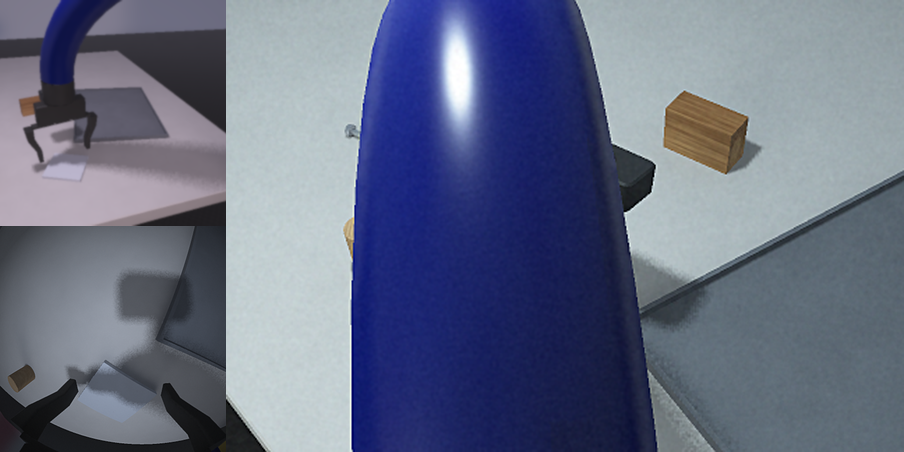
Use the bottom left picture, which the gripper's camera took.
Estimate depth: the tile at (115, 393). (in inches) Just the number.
4.8
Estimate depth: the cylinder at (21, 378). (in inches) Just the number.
4.5
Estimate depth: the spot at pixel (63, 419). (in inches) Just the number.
6.4
